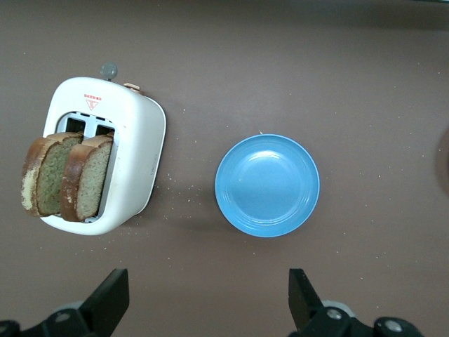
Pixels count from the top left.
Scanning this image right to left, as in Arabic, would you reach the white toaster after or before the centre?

after

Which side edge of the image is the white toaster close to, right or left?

left

